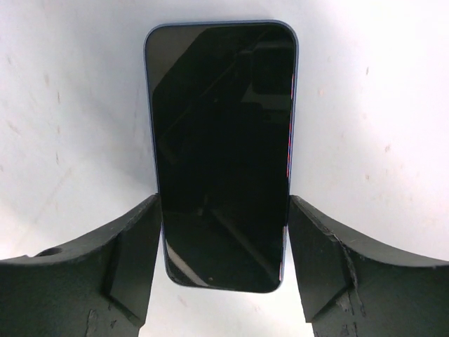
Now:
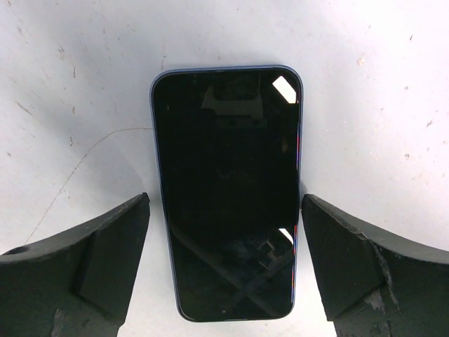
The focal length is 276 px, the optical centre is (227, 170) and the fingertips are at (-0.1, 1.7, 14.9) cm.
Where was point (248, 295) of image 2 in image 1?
[235, 265]
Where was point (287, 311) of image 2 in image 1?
[274, 287]
